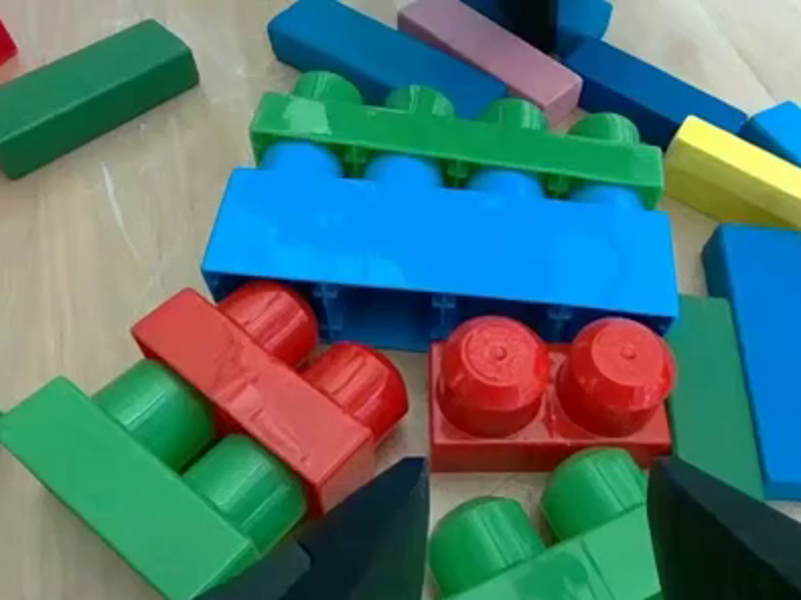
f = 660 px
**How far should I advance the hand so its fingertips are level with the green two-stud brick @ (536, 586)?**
It's 0.7 in.

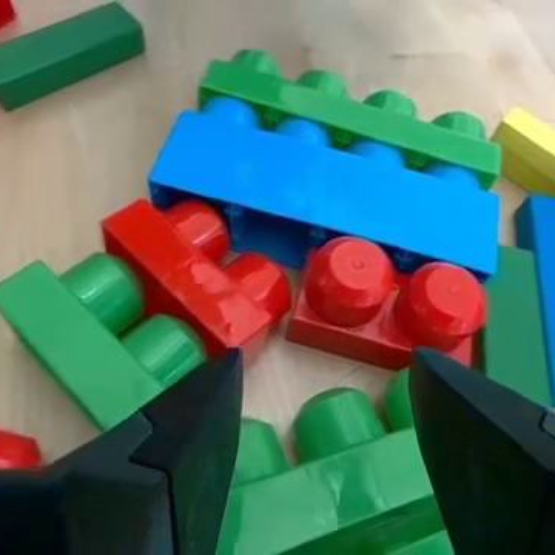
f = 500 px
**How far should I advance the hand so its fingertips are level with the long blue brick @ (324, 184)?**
It's 3.5 in.

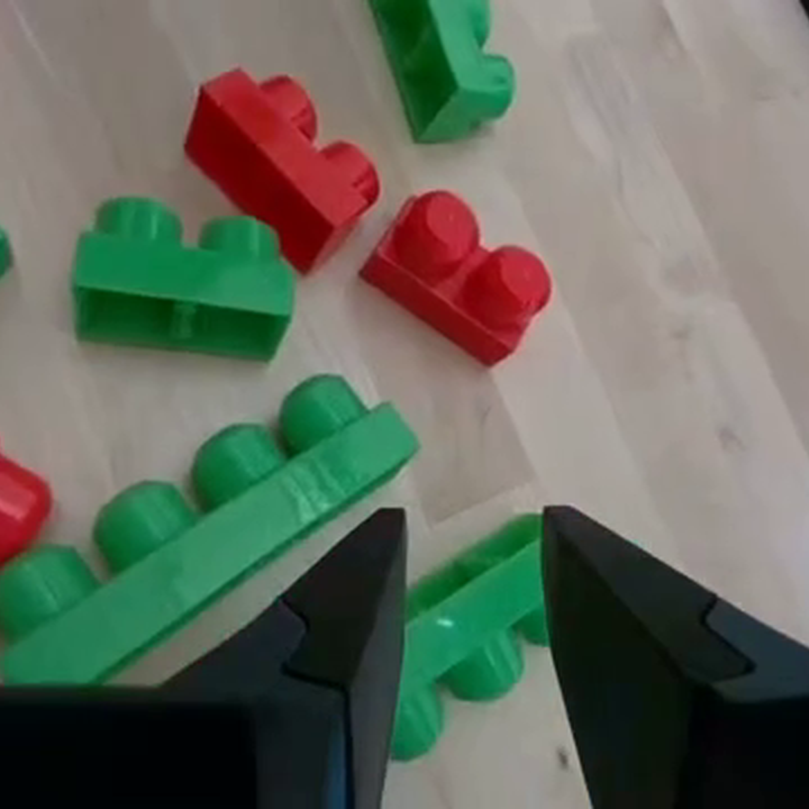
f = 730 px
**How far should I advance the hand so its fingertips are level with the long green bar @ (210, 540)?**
It's 3.1 in.

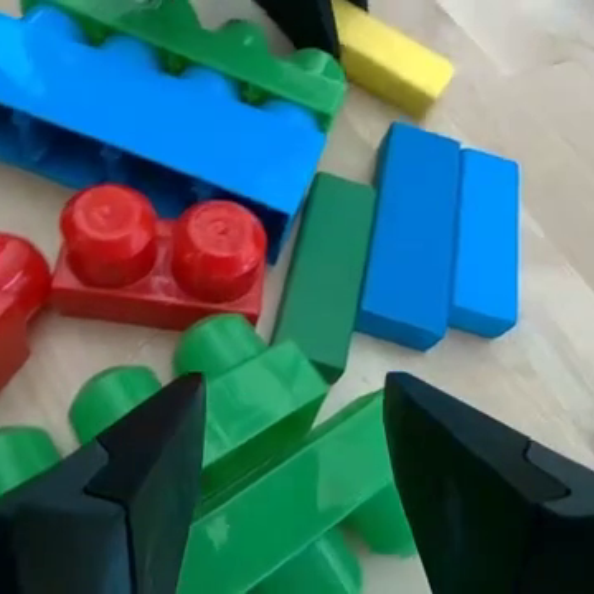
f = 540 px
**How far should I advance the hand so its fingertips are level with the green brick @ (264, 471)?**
It's 0.6 in.

